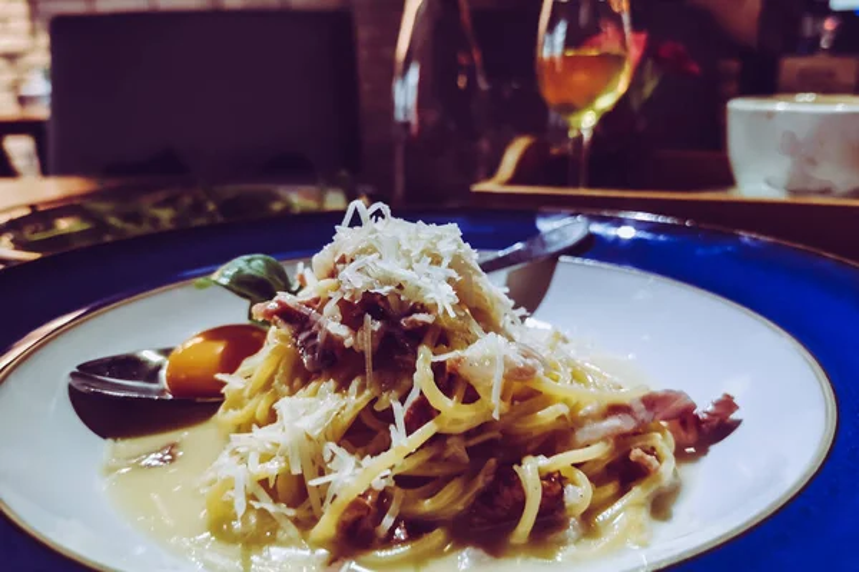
Prompt: Which is farther away in this picture, the pasta twirl or the egg yolk?
(a) the pasta twirl
(b) the egg yolk
Response: (b)

Prompt: How far does the green herb lie from the point of view of this shot?
(a) 16.6 cm
(b) 35.1 cm
Response: (b)

Prompt: What's the physical length of the egg yolk?
(a) 21.9 cm
(b) 3.3 cm
(c) 6.2 cm
(d) 11.7 cm
Response: (b)

Prompt: Do you know how wide the bacon piece at (667, 413) is?
(a) 3.4 cm
(b) 1.6 cm
Response: (b)

Prompt: Along its longest axis, how long is the pasta twirl?
(a) 4.2 cm
(b) 23.8 cm
(c) 7.5 cm
(d) 13.4 cm
Response: (d)

Prompt: how long is the thing, the bacon piece at (667, 413)
(a) 8.5 cm
(b) 31.9 cm
(c) 4.4 cm
(d) 16.5 cm
Response: (c)

